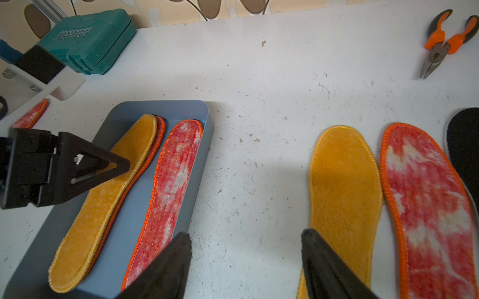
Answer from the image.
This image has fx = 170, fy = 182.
Question: How much left-right adjustment before the fingers are lined up with the loose red-white insole at <427, 207>?
Answer: Compared with the fingertips, the loose red-white insole at <427, 207> sits off to the side by 0.190 m right.

Question: What's the distance from my viewpoint to the loose red-white insole at <427, 207>?
Answer: In this image, the depth of the loose red-white insole at <427, 207> is roughly 0.174 m.

Question: How much does the wrist need to advance for the fingertips to be even with the loose mustard insole at <345, 194>?
Answer: Along where the gripper points, the separation between its tips and the loose mustard insole at <345, 194> is 0.091 m.

Question: Tell me the sideways distance I'd have to cover to line up with the loose mustard insole at <345, 194>.
Answer: To be in line with the loose mustard insole at <345, 194>, the fingertips should slide 0.117 m right.

